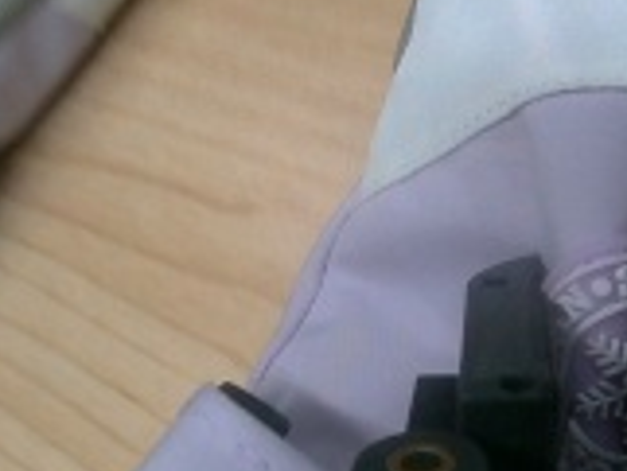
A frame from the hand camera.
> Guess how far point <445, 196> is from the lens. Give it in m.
Point <445, 196> sits about 0.119 m away.
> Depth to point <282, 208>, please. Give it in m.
Its depth is about 0.178 m.
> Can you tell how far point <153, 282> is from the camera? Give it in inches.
About 7.1 in from the camera.
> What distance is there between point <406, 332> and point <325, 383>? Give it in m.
Best guess: 0.016 m.
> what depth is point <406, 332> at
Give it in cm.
Somewhere near 12.6 cm.
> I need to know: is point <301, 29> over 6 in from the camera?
Yes.
